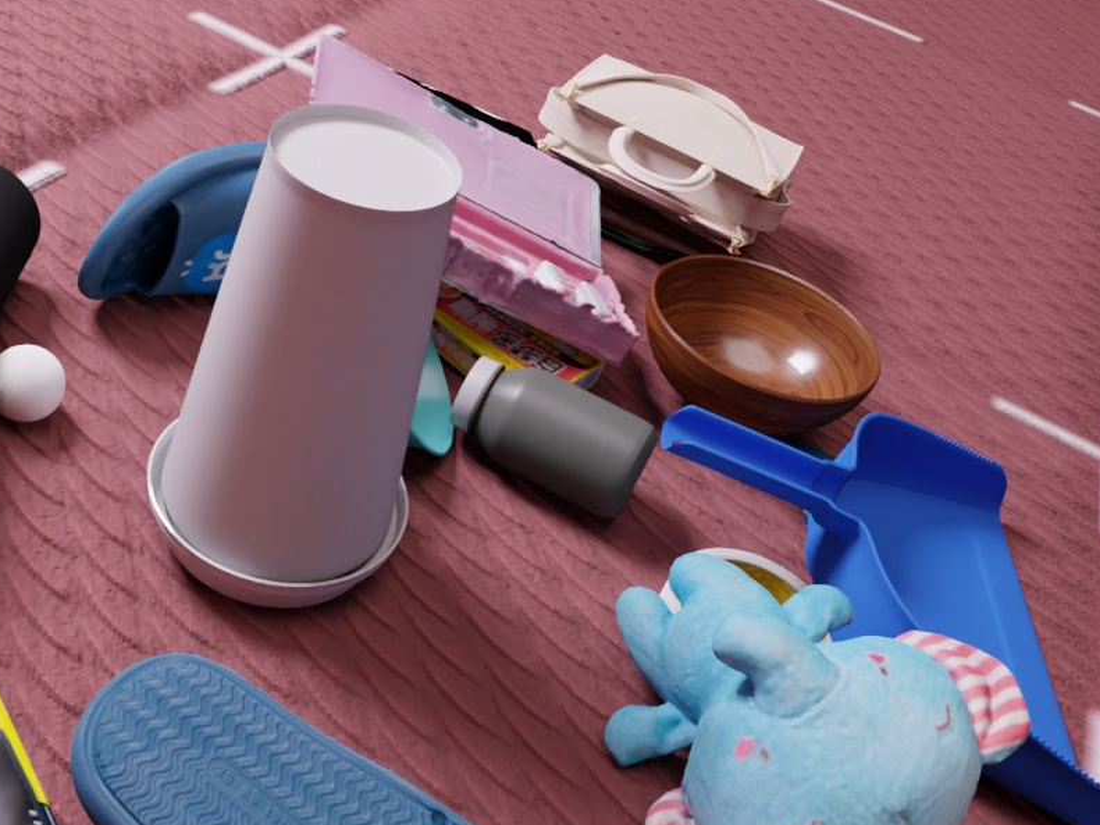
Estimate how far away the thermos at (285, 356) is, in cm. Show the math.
Edges: (342, 105), (263, 607)
Physical size across the line of sight ≈ 23.5 cm
Size in the image = √((342 − 263)² + (607 − 105)²) = 508 px
Focal length ≈ 1280 px
Depth = focal length × physical size ÷ size in the image = 1280 × 23.5 ÷ 508 = 59.2 cm
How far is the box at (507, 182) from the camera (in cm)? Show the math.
Edges: (324, 38), (618, 362)
Physical size across the line of sight ≈ 27.4 cm
Size in the image = √((618 − 324)² + (362 − 38)²) = 438 px
Depth = focal length × physical size ÷ size in the image = 1280 × 27.4 ÷ 438 = 80.1 cm
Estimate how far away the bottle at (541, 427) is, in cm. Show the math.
Edges: (460, 388), (639, 477)
Physical size across the line of sight ≈ 11.3 cm
Size in the image = √((639 − 460)² + (477 − 388)²) = 200 px
Depth = focal length × physical size ÷ size in the image = 1280 × 11.3 ÷ 200 = 72.3 cm
